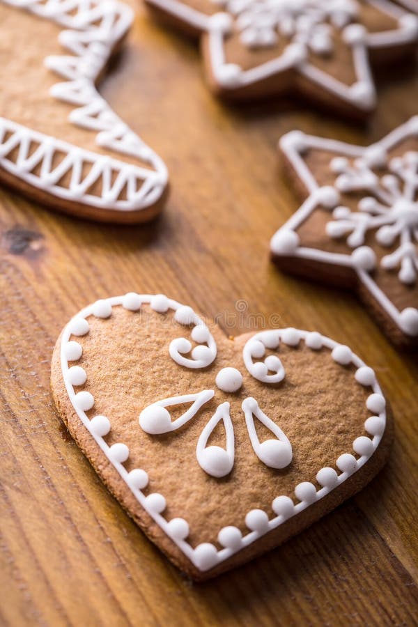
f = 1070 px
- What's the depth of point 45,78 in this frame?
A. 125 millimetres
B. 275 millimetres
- B
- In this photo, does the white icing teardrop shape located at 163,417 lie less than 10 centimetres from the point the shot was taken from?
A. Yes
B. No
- B
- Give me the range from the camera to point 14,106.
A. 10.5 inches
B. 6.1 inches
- A
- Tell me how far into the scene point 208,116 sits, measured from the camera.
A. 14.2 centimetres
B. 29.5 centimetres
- B
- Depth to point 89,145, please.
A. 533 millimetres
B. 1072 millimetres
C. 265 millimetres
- C
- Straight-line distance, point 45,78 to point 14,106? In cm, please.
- 1.4 centimetres
